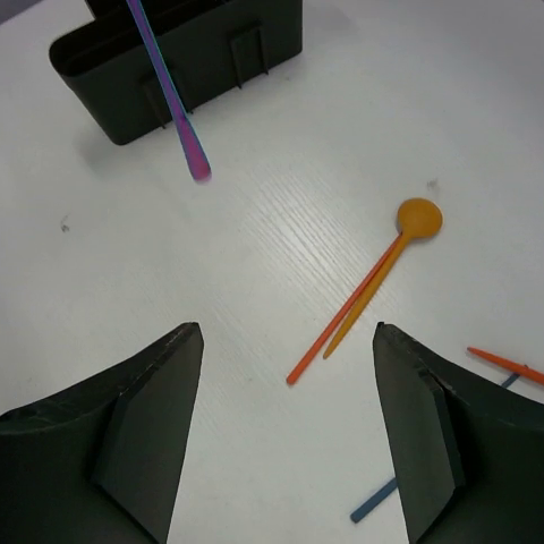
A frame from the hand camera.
Q1. How far should the hand move laterally to line up with the orange stick near (322, 339)?
A1. right by 1.2 in

Q2. How far should the hand move laterally to line up with the orange spoon near (419, 217)?
A2. right by 4.8 in

Q3. How far should the hand move laterally to line up with the caddy near (255, 28)?
A3. left by 1.2 in

Q4. Estimate how much forward motion is left before the fingertips draw even with the caddy near (255, 28).
A4. 14.1 in

Q5. Estimate how much forward motion is left before the fingertips draw even with the orange stick near (322, 339).
A5. 4.8 in

